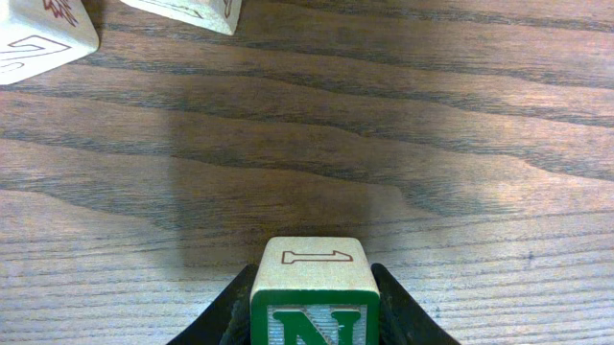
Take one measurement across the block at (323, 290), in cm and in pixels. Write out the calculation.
True size ≈ 2.9 cm
Edge pixels: (251, 290), (377, 290)
Apparent size = 377 − 251 = 126 px
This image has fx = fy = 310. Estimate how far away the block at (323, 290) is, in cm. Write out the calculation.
Depth = focal length × true size ÷ apparent size = 310 × 2.9 ÷ 126 = 7.1 cm
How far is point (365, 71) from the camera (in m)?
0.094
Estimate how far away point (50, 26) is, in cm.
6.8
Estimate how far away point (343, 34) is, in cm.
9.2
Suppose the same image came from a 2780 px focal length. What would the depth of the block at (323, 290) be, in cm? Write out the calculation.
Depth = focal length × true size ÷ apparent size = 2780 × 2.9 ÷ 126 = 64.0 cm
